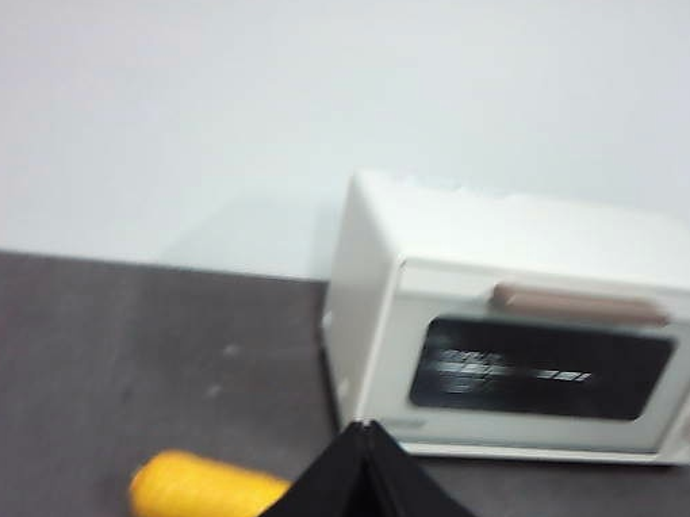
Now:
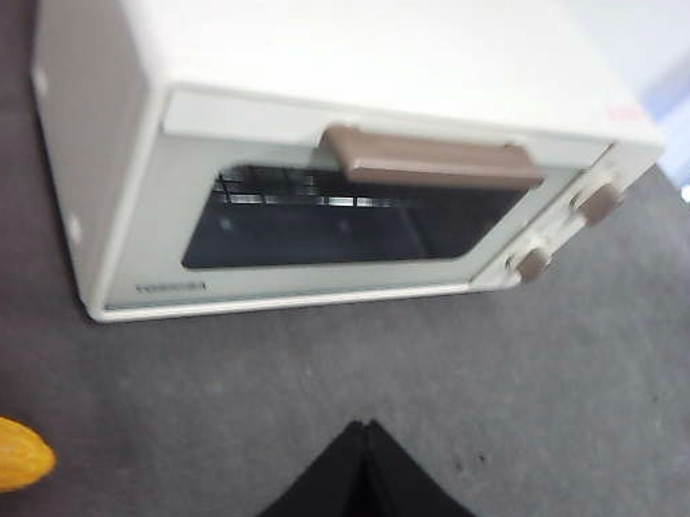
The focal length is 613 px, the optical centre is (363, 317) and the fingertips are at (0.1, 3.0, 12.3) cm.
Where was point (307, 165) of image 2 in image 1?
[486, 316]
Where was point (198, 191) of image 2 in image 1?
[417, 337]
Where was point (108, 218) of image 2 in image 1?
[363, 360]
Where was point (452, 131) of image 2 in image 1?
[590, 289]
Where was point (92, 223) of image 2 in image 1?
[353, 373]
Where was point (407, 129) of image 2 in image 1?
[554, 286]
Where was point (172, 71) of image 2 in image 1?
[403, 255]
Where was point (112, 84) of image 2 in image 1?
[371, 280]
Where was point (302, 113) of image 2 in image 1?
[481, 276]
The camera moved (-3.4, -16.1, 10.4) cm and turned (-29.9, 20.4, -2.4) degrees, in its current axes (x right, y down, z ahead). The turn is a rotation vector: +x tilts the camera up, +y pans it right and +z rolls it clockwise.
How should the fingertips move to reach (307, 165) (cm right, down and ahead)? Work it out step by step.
Match in image 1: (486, 316)
Lens distortion: small
Corrected for the turn = (486, 316) rotated by (29.9, -20.4, 2.4) degrees = (269, -38)
Disparity in y = -38 − 165 = -203 px
Pixels from centre = -38 − 317 = -355 px
Depth = (focal length × move down − pixels from centre × move ahead) ÷ disparity = (613 × (-16.1) − (-355) × 10.4) ÷ (-203) = (-9869.3 − (-3692)) ÷ (-203) = -6177.3 ÷ (-203) = 30.4 cm
Right of the camera = (x − centre x) × depth ÷ focal length = (307 − 363) × 30.4 ÷ 613 = -2.8 cm
Down from the camera = (y − centre y) × depth ÷ focal length = (165 − 317) × 30.4 ÷ 613 = -7.5 cm
Offset = (right, down, depth) − fingertips = (-2.8, -7.5, 30.4) − (0.1, 3.0, 12.3) = (-2.9, -10.5, 18.1) cm
Would the fingertips close on that exact spot? no
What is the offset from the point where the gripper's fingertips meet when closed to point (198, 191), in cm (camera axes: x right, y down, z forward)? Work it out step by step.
Match in image 1: (417, 337)
Lens distortion: small
Corrected for the turn = (417, 337) rotated by (29.9, -20.4, 2.4) degrees = (188, -22)
Disparity in y = -22 − 191 = -213 px
Pixels from centre = -22 − 317 = -339 px
Depth = (focal length × move down − pixels from centre × move ahead) ÷ disparity = (613 × (-16.1) − (-339) × 10.4) ÷ (-213) = (-9869.3 − (-3525.6)) ÷ (-213) = -6343.7 ÷ (-213) = 29.8 cm
Right of the camera = (x − centre x) × depth ÷ focal length = (198 − 363) × 29.8 ÷ 613 = -8.0 cm
Down from the camera = (y − centre y) × depth ÷ focal length = (191 − 317) × 29.8 ÷ 613 = -6.1 cm
Offset = (right, down, depth) − fingertips = (-8.0, -6.1, 29.8) − (0.1, 3.0, 12.3) = (-8.1, -9.1, 17.5) cm
Would the fingertips close on that exact spot? no
